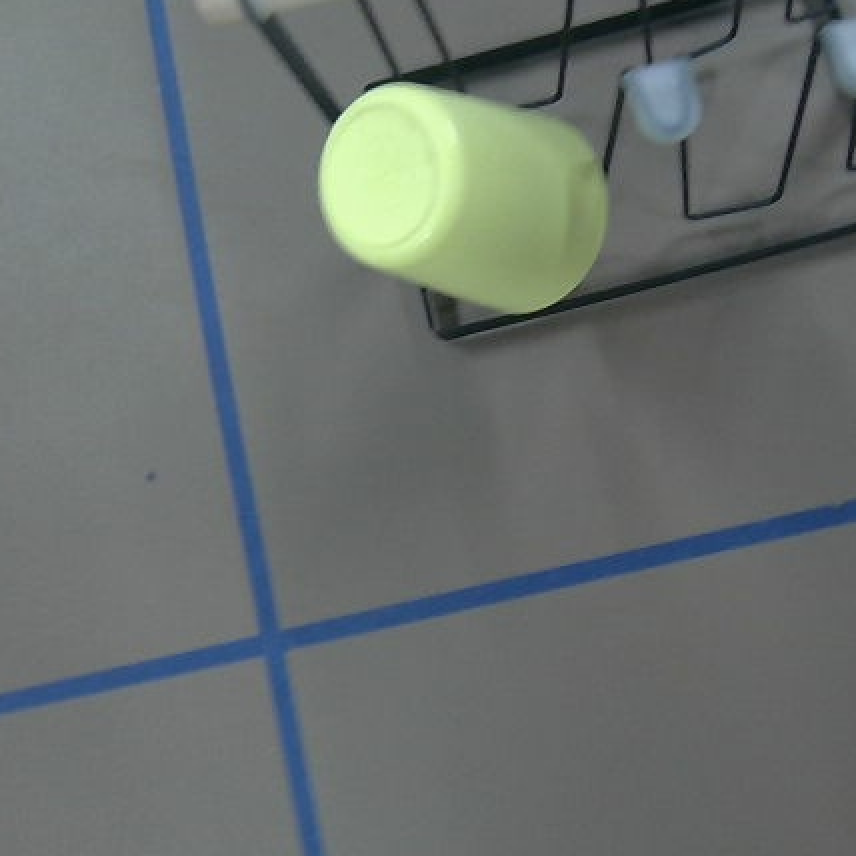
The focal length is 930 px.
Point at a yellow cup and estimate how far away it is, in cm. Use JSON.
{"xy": [473, 199], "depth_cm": 28.5}
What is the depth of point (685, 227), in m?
0.438
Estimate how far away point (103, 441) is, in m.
0.456
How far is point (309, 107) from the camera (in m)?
0.465
